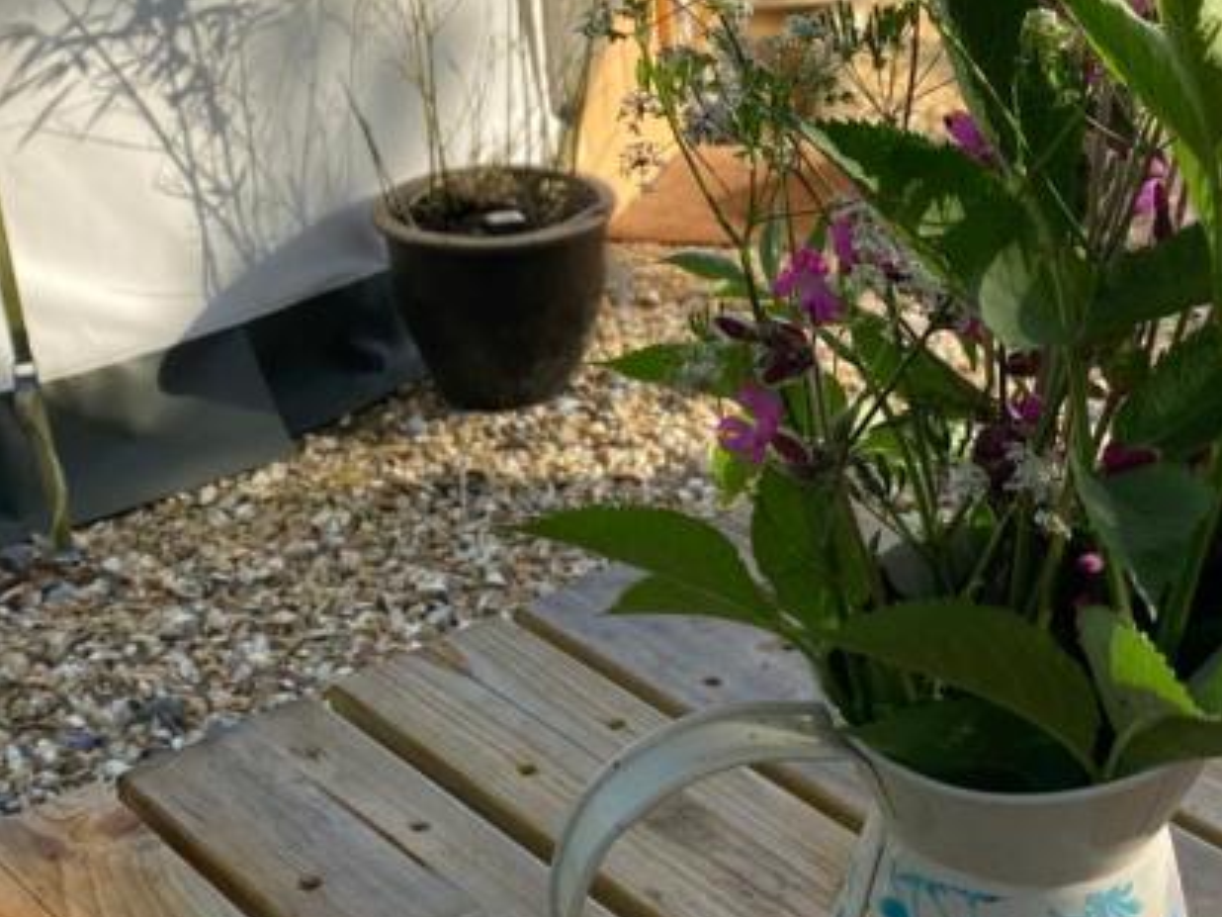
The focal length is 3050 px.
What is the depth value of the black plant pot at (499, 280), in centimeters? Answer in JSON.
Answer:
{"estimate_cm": 399.8}
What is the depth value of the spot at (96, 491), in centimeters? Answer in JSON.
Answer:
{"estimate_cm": 383.1}
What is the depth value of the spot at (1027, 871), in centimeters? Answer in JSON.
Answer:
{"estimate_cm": 182.3}
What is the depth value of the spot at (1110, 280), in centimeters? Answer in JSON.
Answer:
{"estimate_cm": 176.5}
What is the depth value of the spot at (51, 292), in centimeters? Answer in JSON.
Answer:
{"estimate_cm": 376.5}
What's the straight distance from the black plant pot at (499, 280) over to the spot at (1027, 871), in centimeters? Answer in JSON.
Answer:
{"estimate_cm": 226.7}
